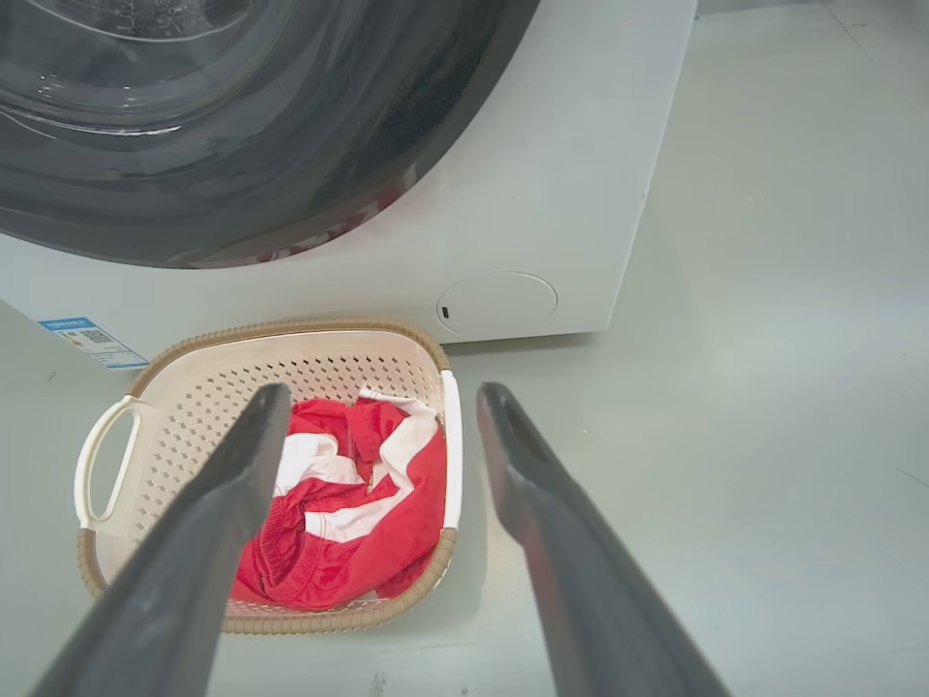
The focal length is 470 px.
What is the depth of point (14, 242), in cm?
40.8
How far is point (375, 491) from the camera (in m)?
0.45
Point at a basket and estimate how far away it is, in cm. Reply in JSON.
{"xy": [342, 354], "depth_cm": 44.3}
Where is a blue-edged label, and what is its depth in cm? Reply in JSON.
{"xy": [78, 330], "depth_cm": 52.6}
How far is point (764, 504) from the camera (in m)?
0.40
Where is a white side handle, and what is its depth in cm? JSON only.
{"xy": [131, 405], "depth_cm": 42.2}
